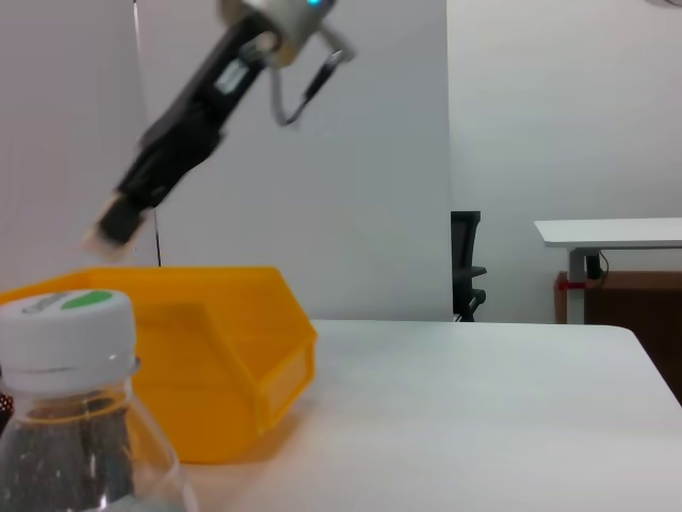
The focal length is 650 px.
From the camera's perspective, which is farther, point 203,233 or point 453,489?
point 203,233

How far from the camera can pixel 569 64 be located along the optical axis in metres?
2.480

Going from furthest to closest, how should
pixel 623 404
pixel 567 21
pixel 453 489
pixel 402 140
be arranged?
1. pixel 567 21
2. pixel 402 140
3. pixel 623 404
4. pixel 453 489

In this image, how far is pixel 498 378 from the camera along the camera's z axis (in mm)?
595

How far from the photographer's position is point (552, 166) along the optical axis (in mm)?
2561

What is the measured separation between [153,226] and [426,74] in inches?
16.11

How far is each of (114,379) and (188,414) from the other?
310mm

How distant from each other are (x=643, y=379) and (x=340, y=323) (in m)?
0.353

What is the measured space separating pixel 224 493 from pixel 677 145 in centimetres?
252.8

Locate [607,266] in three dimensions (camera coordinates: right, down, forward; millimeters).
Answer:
(1048, 28, 2505)

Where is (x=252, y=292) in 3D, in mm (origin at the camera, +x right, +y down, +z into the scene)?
(-68, 28, 542)

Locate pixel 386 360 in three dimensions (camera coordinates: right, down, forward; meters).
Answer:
(0.053, 0.103, 0.659)

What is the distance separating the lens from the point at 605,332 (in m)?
0.715

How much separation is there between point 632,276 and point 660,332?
0.800ft

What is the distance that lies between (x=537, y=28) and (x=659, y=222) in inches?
33.70

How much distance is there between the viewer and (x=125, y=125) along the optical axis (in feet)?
2.659

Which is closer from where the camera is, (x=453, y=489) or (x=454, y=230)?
(x=453, y=489)

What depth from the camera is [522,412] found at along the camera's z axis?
51.7cm

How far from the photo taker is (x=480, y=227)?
2662 mm

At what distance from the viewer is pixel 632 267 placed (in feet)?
8.405

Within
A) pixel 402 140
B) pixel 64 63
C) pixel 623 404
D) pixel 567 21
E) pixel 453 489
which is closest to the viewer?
pixel 453 489

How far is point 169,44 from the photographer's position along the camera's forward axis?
2.733ft

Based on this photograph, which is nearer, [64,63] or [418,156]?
[64,63]
